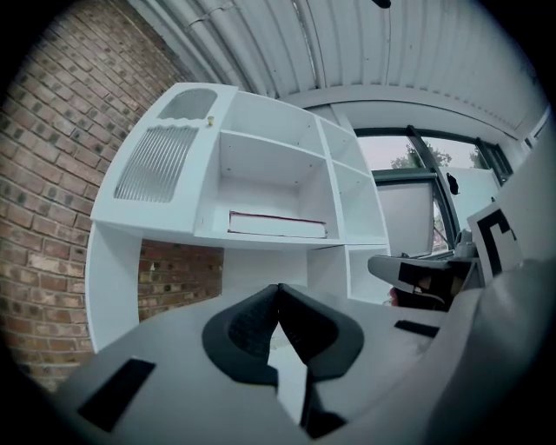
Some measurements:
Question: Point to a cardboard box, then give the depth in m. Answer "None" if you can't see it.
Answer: None

Question: Tell me how far into the scene the book sits, measured from the camera. (Unit: m)
Answer "None" if you can't see it.
Answer: In camera coordinates, the book has a depth of 0.337 m.

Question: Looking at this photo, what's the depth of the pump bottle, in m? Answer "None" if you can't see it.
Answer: None

